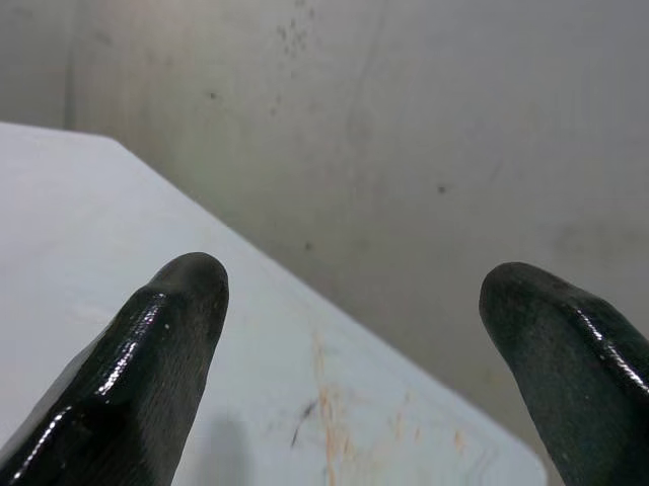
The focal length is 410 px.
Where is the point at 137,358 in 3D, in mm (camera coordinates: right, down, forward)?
(-29, 18, 61)

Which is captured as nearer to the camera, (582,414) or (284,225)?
(582,414)

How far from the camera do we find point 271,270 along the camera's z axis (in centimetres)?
42.6

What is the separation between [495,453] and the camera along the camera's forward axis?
271mm

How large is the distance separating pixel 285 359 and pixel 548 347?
0.230 m

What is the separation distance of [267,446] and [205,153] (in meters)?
0.752

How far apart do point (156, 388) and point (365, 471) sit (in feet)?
0.607

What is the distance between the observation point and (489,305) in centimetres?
10.1

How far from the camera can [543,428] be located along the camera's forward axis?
0.081 metres

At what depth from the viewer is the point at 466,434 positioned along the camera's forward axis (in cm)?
28.0

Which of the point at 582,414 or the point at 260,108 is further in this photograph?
the point at 260,108

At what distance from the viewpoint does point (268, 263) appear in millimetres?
443

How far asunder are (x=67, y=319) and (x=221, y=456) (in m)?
0.138

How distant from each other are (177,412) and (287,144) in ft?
2.350

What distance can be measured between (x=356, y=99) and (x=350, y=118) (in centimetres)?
3.1

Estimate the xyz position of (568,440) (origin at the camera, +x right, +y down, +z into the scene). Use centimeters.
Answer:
(4.2, 3.6, 7.3)

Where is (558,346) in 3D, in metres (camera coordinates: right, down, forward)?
(0.042, 0.019, 0.074)

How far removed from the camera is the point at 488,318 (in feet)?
0.334

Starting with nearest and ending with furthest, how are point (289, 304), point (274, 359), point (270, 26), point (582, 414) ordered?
1. point (582, 414)
2. point (274, 359)
3. point (289, 304)
4. point (270, 26)

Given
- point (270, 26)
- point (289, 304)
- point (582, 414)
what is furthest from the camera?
point (270, 26)

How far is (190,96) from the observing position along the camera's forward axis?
2.893 feet

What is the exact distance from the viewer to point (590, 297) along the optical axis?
7.7cm
